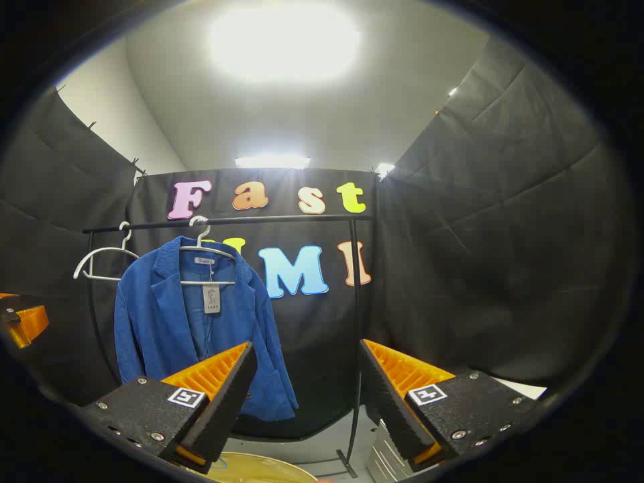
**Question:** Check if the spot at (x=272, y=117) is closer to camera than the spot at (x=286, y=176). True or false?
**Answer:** false

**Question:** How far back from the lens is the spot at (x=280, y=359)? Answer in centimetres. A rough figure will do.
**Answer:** 58

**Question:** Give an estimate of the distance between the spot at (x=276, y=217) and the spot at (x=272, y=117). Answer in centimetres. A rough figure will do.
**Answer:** 229

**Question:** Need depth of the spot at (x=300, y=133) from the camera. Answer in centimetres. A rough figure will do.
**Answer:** 246

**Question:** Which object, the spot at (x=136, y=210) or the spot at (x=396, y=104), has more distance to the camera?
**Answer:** spot at (x=396, y=104)

